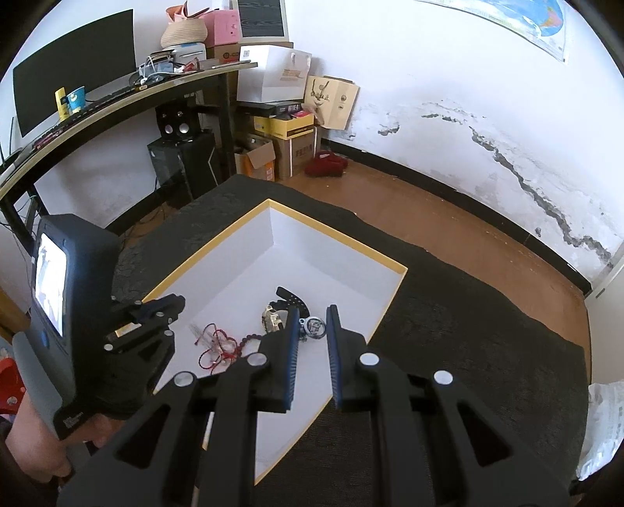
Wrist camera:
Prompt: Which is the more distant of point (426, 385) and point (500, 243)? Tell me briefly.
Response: Point (500, 243) lies farther out.

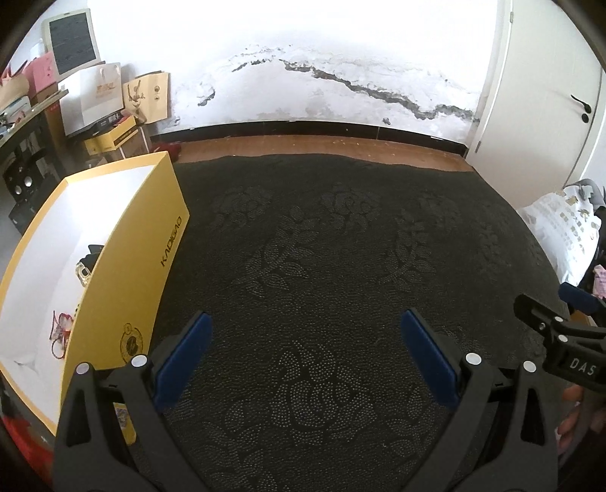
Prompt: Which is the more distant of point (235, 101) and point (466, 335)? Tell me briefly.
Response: Point (235, 101) lies farther out.

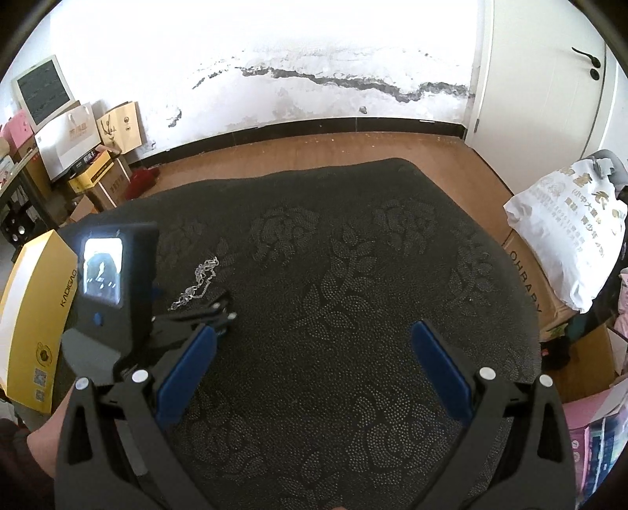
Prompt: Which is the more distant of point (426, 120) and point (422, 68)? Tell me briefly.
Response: Point (426, 120) lies farther out.

